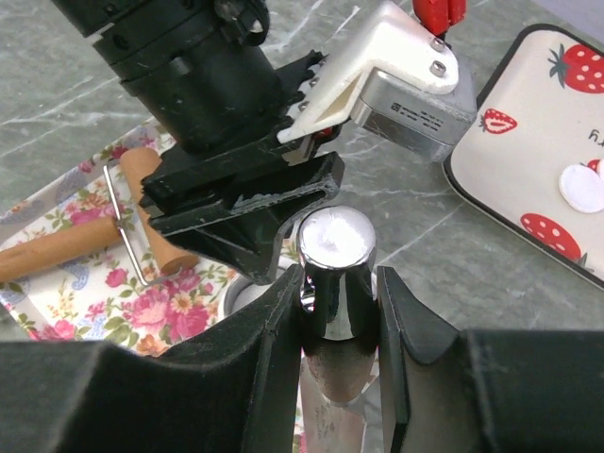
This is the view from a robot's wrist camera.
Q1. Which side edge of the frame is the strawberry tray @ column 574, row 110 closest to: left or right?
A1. right

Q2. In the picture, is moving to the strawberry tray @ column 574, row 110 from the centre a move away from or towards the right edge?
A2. towards

